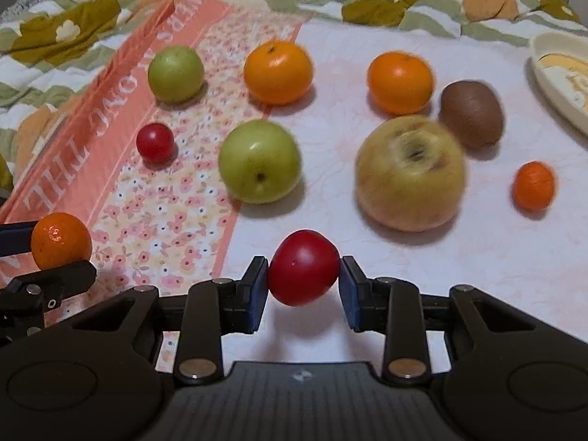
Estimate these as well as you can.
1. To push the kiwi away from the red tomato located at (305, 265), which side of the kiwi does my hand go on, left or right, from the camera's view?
left
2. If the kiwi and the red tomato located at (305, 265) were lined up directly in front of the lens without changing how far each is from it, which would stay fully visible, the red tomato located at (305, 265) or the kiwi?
the red tomato
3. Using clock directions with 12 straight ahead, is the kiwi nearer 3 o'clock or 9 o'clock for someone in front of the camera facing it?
9 o'clock
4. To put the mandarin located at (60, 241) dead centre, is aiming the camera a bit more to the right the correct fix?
no
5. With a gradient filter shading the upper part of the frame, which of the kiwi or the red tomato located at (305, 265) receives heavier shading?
the kiwi
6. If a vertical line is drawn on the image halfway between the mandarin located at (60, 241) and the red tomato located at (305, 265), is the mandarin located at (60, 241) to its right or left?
left
